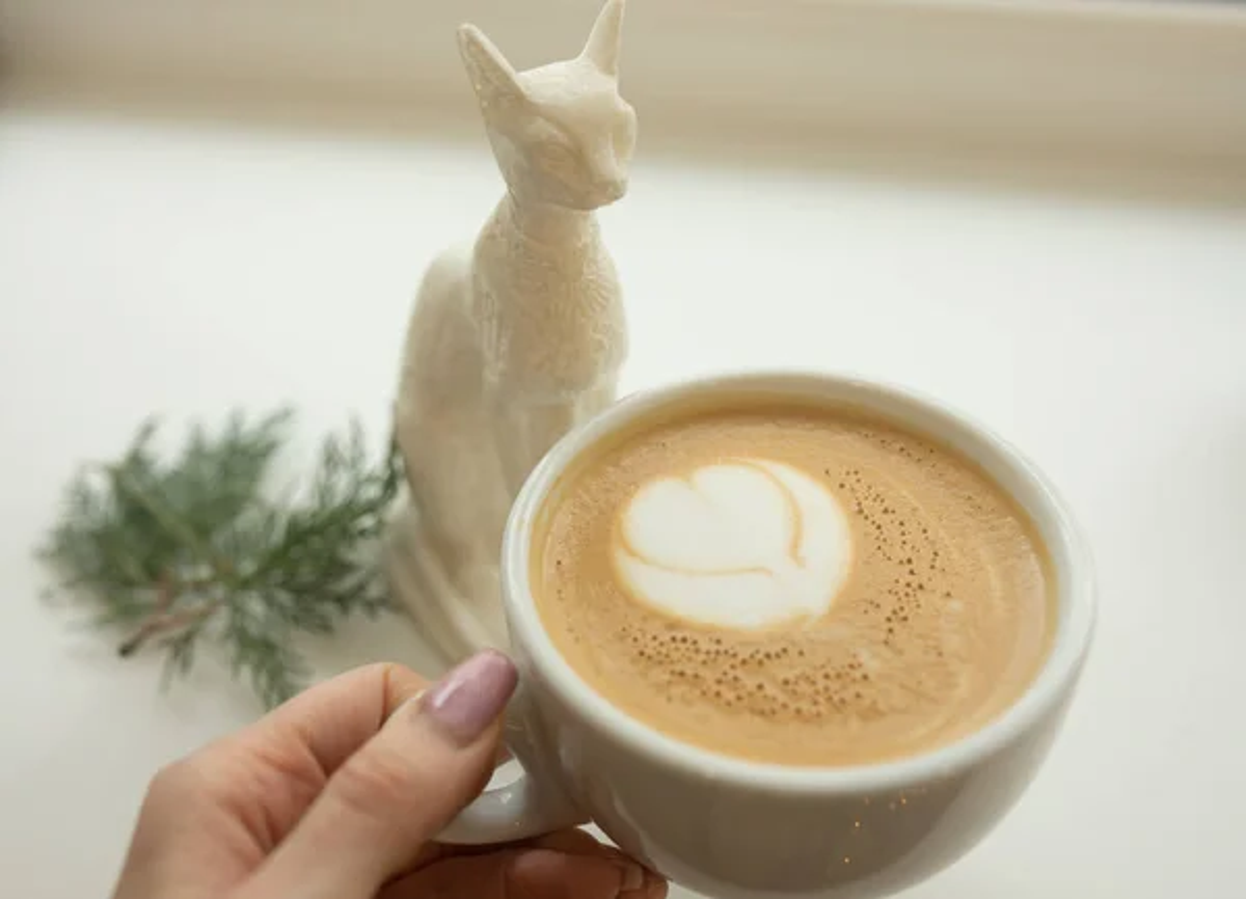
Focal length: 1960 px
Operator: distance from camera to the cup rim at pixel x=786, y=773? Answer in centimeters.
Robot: 31.0 centimeters
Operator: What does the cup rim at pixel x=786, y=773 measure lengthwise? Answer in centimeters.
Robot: 10.0 centimeters
